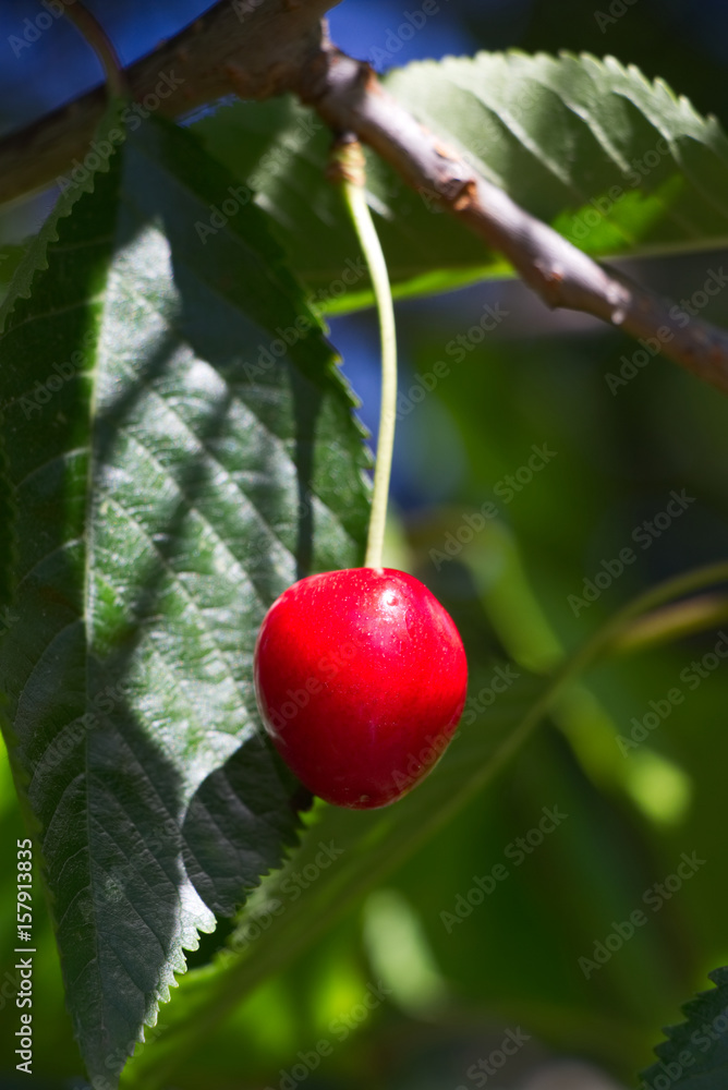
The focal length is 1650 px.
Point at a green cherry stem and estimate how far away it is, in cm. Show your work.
Position in the image: (386, 336)
Endpoints: (353, 143), (379, 565)
Span in pixels = √((379 - 353)² + (565 - 143)²) = 423 px
Physical span ≈ 4.0 cm
Distance from the camera = focal length × physical span / span in pixels = 1650 × 4.0 / 423 = 15.6 cm
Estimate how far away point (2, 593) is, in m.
0.142
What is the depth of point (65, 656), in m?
0.149
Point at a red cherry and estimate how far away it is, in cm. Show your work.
Position in the image: (360, 683)
Endpoints: (353, 568), (368, 808)
Span in pixels = √((368 - 353)² + (808 - 568)²) = 240 px
Physical span ≈ 2.1 cm
Distance from the camera = focal length × physical span / span in pixels = 1650 × 2.1 / 240 = 14.4 cm
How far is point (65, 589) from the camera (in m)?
0.151
